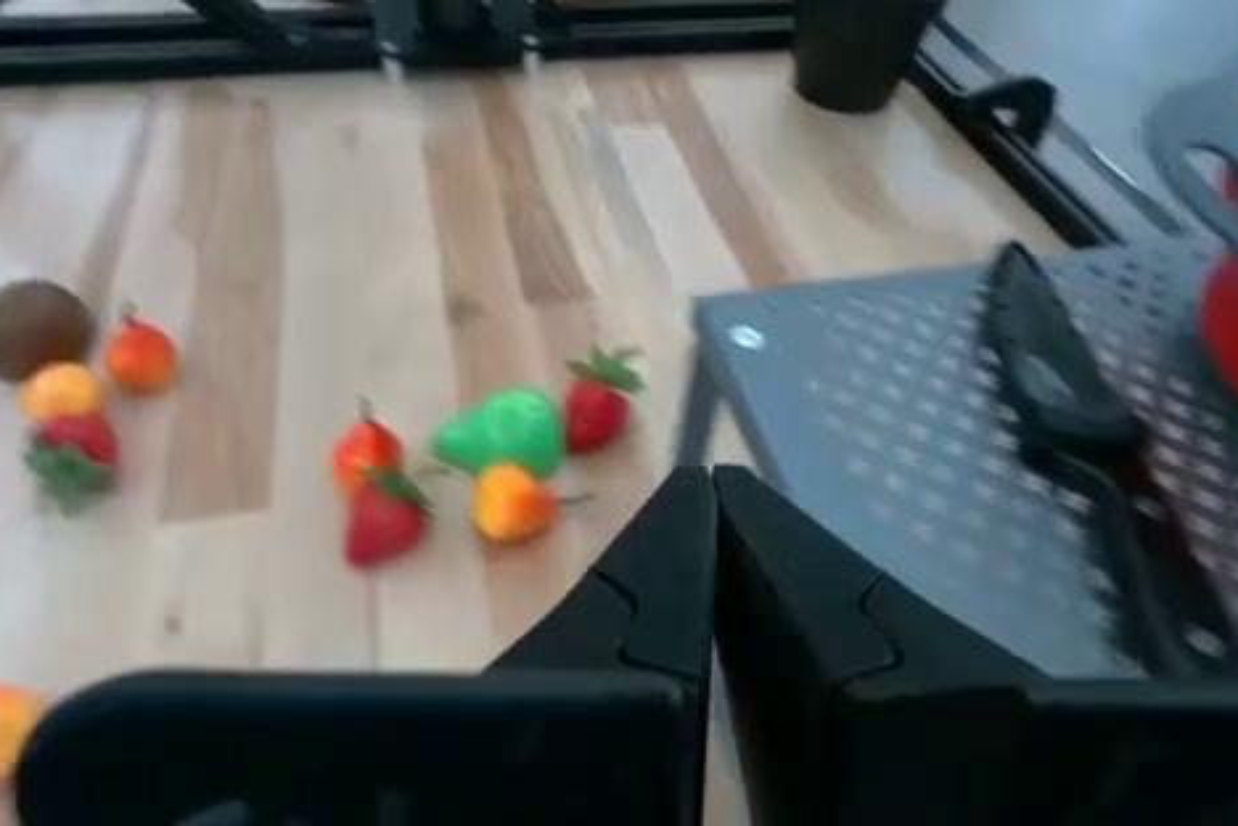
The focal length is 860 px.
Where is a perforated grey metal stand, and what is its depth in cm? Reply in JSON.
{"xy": [850, 374], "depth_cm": 26.8}
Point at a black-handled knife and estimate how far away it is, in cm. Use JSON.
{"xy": [1080, 427], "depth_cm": 23.8}
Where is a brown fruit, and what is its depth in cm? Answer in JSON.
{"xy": [33, 321], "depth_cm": 40.7}
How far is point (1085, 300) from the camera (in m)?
0.298
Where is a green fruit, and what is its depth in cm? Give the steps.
Location: (509, 430)
Endpoints: (437, 432), (562, 432)
Span in pixels = 562 - 437 = 125 px
Actual span ~ 5.8 cm
Depth = focal length * actual span / span in pixels = 860 * 5.8 / 125 = 39.9 cm
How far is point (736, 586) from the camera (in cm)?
8.4
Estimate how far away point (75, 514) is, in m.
0.365
